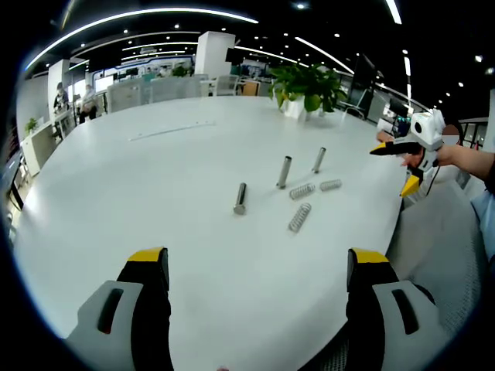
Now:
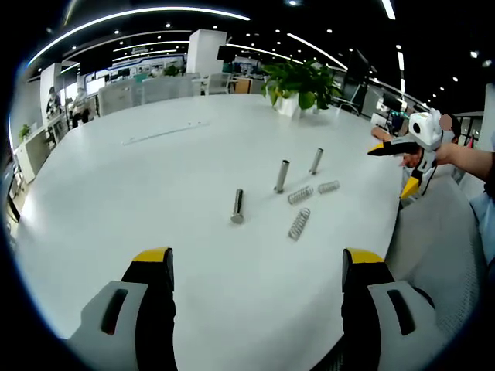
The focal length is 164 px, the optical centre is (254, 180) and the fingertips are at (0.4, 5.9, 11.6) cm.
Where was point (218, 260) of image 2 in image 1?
[218, 250]
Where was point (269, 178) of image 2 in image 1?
[272, 176]
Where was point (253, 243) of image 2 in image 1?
[253, 234]
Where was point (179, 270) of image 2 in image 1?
[179, 262]
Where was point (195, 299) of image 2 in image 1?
[193, 292]
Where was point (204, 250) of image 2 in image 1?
[205, 241]
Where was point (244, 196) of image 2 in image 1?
[247, 190]
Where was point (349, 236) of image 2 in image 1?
[350, 234]
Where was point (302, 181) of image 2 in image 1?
[304, 178]
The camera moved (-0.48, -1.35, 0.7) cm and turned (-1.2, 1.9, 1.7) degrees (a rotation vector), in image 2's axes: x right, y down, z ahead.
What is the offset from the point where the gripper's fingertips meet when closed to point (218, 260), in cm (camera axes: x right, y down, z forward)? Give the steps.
Same point in image 1: (218, 250)
Lens distortion: too large to triangulate
Depth by eye ~ 16.5 cm
Right of the camera ~ -4.0 cm
Down from the camera ~ 9.0 cm
From the fingertips = (right, down, depth) - fingertips = (-4.0, 9.0, 16.5) - (0.4, 5.9, 11.6) = (-4.4, 3.1, 4.9) cm
Between the fingers? no
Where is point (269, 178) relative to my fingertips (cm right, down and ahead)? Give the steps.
Same point in image 1: (272, 176)
Lens distortion: small
Without the rotation = (272, 176) rotated by (1.2, -1.9, -1.7) degrees = (266, 172)
Parallax in y = 172 - 178 = -6 px, too small to triangulate
Depth by eye ~ 30.4 cm
Right of the camera = (x - centre x) * depth / focal length = (269 - 254) * 30.4 / 164 = 2.8 cm
Down from the camera = (y - centre y) * depth / focal length = (178 - 180) * 30.4 / 164 = -0.4 cm
From the fingertips = (right, down, depth) - fingertips = (2.8, -0.4, 30.4) - (0.4, 5.9, 11.6) = (2.4, -6.3, 18.8) cm
Between the fingers? no
